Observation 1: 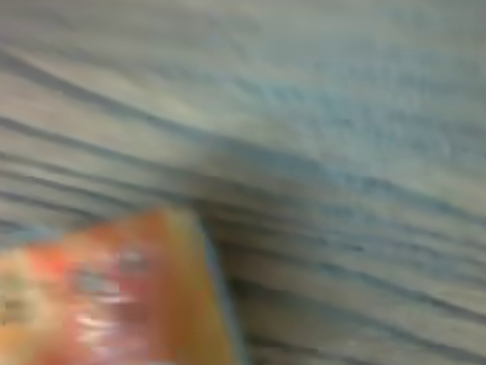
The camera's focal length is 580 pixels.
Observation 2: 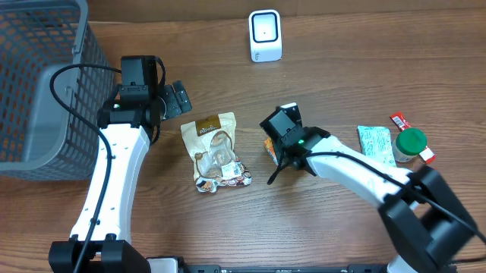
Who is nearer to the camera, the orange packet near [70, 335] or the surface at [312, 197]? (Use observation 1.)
orange packet near [70, 335]
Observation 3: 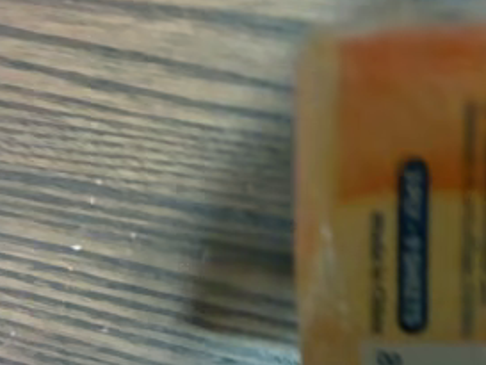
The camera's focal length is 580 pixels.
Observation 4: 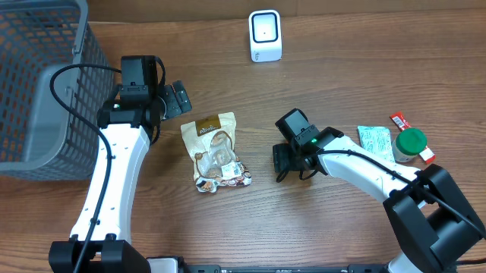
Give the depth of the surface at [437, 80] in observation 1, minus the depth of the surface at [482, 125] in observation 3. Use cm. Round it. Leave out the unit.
9
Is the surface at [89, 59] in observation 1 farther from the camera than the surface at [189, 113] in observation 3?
Yes.
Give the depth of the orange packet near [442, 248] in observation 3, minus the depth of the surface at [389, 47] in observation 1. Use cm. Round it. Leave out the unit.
-9
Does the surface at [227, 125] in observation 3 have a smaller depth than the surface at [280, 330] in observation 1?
Yes.
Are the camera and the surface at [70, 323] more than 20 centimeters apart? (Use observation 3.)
No.
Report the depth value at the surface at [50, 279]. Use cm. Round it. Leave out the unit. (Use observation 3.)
13
